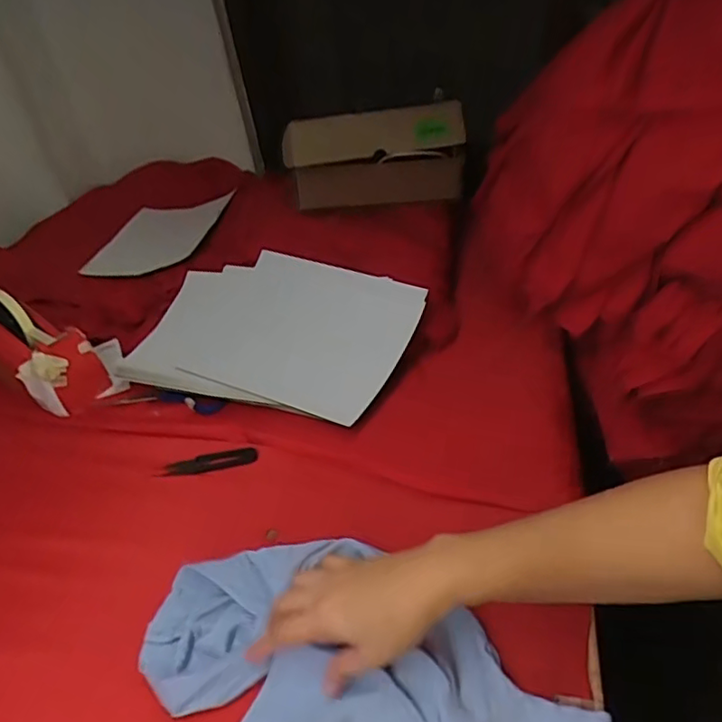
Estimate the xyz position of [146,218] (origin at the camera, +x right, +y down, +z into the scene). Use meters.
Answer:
(-0.410, -0.273, 1.145)

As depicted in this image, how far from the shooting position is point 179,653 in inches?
18.71

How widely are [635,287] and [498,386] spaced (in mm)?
184

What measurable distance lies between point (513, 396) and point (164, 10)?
923 mm

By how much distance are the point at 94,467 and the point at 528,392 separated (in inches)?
19.76

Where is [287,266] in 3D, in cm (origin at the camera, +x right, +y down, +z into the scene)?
(-10.3, -13.3, 84.0)

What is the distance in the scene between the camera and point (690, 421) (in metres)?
0.635

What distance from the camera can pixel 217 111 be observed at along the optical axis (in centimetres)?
118.3

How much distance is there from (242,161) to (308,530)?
3.035 ft

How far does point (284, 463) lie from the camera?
622 mm

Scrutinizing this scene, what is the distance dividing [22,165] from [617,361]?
1.142 meters

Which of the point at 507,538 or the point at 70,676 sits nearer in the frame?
the point at 507,538

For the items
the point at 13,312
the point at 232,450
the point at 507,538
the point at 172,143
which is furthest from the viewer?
the point at 172,143

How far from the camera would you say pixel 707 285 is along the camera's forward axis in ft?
1.879

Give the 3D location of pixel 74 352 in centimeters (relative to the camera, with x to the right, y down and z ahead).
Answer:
(-35.2, -1.0, 73.4)

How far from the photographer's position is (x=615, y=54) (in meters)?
0.573

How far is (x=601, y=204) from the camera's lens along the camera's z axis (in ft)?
2.129

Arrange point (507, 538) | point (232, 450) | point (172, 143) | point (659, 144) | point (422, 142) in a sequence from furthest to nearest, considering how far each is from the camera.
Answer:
point (172, 143) > point (422, 142) > point (232, 450) > point (659, 144) > point (507, 538)

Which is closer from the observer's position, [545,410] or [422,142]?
[545,410]

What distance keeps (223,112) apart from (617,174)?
0.831 m

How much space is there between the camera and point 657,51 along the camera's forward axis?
0.540m

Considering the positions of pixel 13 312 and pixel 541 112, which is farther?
pixel 13 312

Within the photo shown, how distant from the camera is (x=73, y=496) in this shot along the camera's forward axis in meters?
0.622
